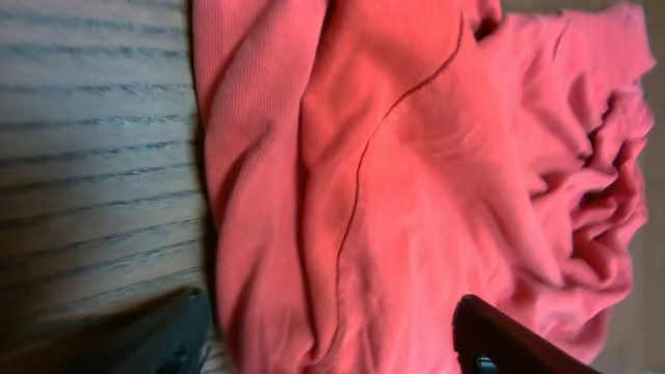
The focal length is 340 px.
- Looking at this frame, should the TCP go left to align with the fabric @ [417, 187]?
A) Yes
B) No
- B) No
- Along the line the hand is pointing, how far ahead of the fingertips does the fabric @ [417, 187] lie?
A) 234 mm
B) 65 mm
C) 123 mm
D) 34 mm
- B) 65 mm
